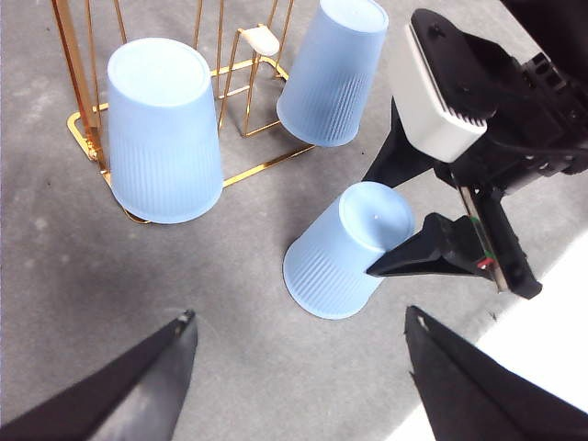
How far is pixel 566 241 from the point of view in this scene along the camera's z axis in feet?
1.557

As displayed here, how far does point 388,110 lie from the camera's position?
0.500 metres

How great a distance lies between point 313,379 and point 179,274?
0.136 m

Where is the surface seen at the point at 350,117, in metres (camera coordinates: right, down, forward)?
(0.044, -0.093, 0.374)

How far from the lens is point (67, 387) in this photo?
28.3cm

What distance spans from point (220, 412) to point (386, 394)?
0.432 feet

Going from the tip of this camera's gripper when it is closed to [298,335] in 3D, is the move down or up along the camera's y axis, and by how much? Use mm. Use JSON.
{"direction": "down", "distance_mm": 64}

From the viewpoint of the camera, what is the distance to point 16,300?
0.299 meters

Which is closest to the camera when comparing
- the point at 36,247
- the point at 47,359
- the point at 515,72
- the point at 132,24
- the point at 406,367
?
the point at 515,72

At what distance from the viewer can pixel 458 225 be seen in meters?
0.235

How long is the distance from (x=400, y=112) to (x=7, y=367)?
0.297 meters

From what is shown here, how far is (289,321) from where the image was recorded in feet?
1.134

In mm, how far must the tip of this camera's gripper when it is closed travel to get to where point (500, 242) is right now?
135

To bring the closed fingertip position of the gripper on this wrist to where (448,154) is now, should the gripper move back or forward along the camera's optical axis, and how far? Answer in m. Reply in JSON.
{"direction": "forward", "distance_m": 0.070}

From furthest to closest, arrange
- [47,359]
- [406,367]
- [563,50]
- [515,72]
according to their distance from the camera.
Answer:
[406,367]
[47,359]
[515,72]
[563,50]

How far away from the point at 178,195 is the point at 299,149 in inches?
6.99

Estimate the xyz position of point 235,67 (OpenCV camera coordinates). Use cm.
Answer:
(-7.2, -17.1, 46.4)

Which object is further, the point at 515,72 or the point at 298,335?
the point at 298,335

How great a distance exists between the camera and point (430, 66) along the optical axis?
18.9 centimetres

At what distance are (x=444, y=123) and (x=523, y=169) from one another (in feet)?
0.206

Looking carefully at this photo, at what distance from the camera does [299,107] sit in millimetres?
369

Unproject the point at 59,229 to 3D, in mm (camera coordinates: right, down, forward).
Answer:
(-191, 6, 331)

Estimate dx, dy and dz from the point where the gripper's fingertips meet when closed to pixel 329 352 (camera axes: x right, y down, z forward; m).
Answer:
(0.022, 0.078, 0.219)

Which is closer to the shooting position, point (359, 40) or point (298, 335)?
point (359, 40)

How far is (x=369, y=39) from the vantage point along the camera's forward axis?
0.316 meters

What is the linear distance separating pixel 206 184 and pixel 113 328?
0.414 feet

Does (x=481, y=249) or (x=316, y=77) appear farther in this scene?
(x=316, y=77)
